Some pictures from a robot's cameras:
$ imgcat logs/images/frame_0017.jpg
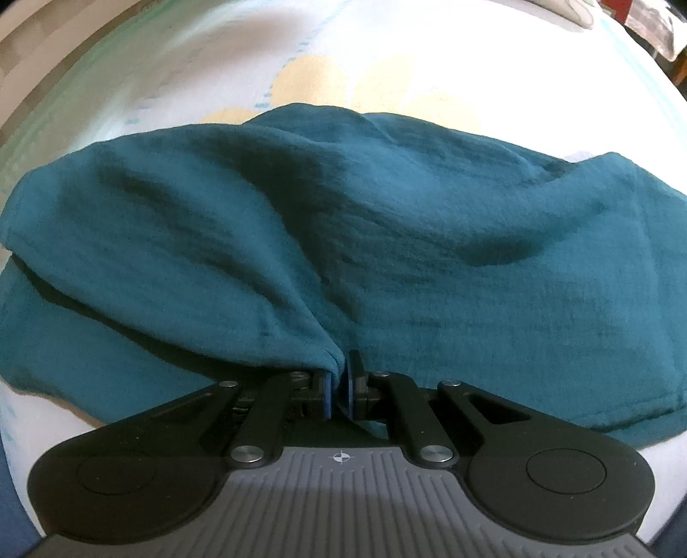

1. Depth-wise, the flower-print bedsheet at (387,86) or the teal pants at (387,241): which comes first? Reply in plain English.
The teal pants is closer.
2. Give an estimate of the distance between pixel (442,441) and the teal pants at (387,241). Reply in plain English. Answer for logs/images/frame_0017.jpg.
Around 10.4 cm, point to point.
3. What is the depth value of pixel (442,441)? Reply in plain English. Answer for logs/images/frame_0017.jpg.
Approximately 6.4 cm.
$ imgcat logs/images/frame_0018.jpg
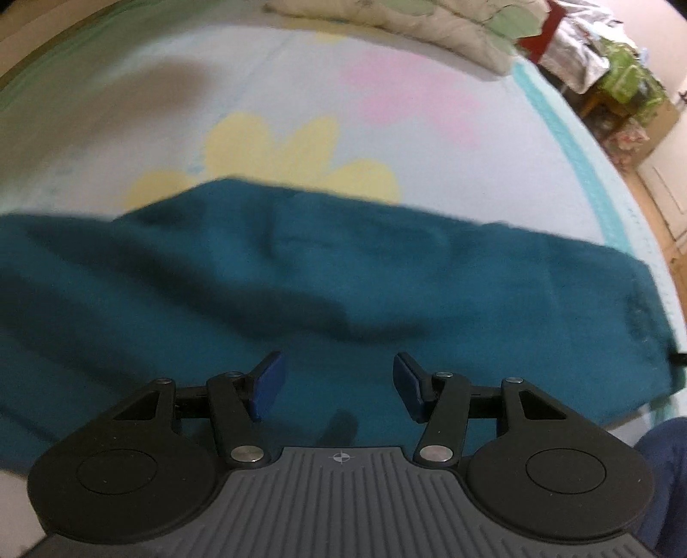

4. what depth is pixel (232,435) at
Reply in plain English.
6.7 cm or so.
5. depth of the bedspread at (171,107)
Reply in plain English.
Its depth is about 28.6 cm.
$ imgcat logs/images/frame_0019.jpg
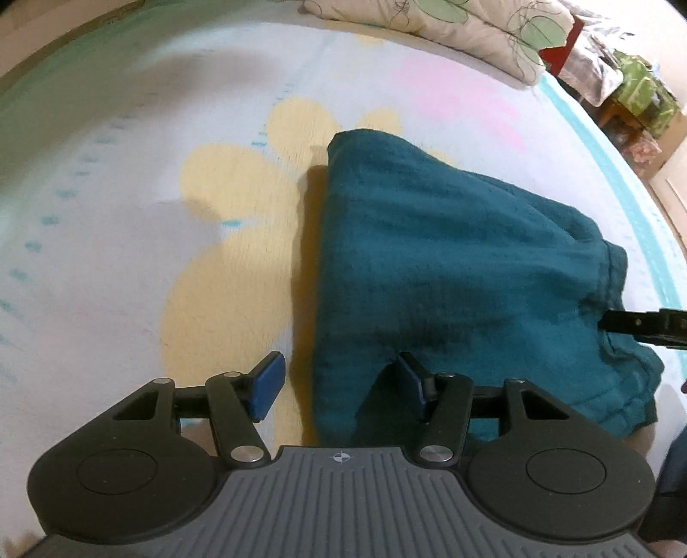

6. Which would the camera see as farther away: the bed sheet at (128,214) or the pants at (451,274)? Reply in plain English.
The more distant is the bed sheet.
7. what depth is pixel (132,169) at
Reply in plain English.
Its depth is about 21.5 cm.
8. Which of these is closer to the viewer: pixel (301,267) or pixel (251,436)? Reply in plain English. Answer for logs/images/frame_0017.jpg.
Going with pixel (251,436).
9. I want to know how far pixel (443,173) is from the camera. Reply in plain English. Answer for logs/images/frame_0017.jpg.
Somewhere near 17.4 cm.
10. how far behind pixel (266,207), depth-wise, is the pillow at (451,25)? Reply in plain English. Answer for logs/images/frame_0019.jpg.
The pillow at (451,25) is farther by 28.6 cm.
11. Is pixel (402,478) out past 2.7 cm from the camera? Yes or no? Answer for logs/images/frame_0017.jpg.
yes
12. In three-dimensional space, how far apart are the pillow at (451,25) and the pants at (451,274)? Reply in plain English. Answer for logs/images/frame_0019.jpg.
My estimate is 69.3 cm.
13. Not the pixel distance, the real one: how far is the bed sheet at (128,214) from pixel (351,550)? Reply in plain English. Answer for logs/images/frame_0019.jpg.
Around 24.0 cm, point to point.
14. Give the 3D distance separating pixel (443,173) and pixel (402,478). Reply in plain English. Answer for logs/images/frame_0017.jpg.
Around 16.7 cm, point to point.
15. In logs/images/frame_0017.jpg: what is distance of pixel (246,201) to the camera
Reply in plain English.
15.9 cm or so.
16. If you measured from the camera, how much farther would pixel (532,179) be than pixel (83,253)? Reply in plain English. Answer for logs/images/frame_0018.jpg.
17.9 cm more distance.
